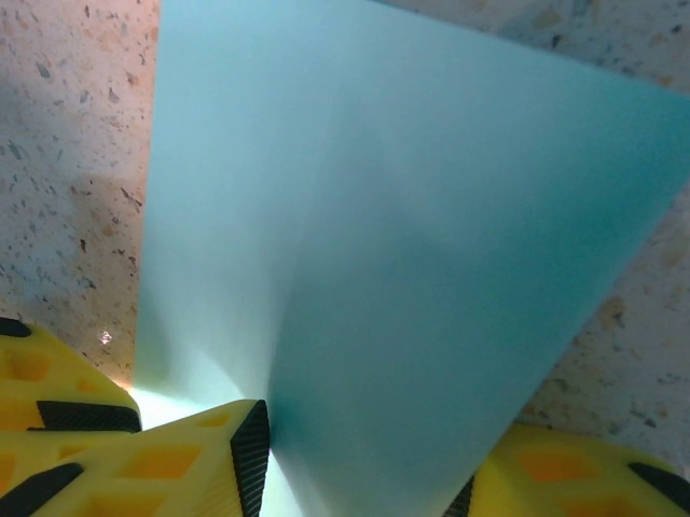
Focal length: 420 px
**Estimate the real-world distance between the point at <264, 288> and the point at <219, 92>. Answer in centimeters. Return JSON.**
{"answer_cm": 3.9}

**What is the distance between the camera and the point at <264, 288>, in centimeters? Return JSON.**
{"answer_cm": 8.9}

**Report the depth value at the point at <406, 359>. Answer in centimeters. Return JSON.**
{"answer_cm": 7.7}

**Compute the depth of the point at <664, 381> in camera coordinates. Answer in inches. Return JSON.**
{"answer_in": 2.6}

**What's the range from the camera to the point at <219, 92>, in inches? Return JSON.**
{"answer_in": 3.1}

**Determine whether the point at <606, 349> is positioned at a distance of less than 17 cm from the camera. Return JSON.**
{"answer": true}

